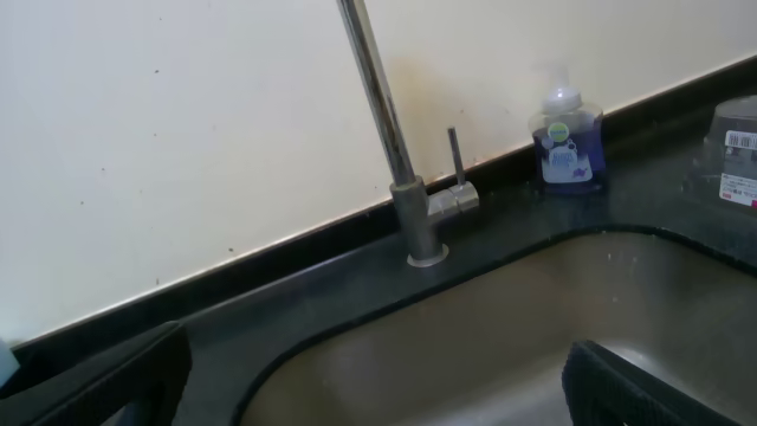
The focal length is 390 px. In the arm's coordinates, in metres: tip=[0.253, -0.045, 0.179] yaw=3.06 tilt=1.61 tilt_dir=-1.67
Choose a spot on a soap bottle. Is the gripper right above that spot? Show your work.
Soap bottle: pixel (565, 140)
Going straight down, the gripper lands: below the image
Error right in the image ≈ 0.187 m
Error up in the image ≈ 0.386 m
Image right, in the arm's axes = (cos(yaw), sin(yaw)) = (cos(3.06), sin(3.06)) = (-0.997, 0.082)
Image up, in the arm's axes = (-sin(yaw), cos(yaw)) = (-0.082, -0.997)
Move = error right × image right + error up × image up = 0.187 × (-0.997, 0.082) + 0.386 × (-0.082, -0.997) = (-0.218, -0.370) m
Target = tip + move = (0.253, -0.045) + (-0.218, -0.370) = (0.035, -0.415) m
Distance to move = √((-0.218)² + (-0.370)²) = 0.429 m
Lined up (within 0.02 m)? 0.429 ≥ 0.02, so no
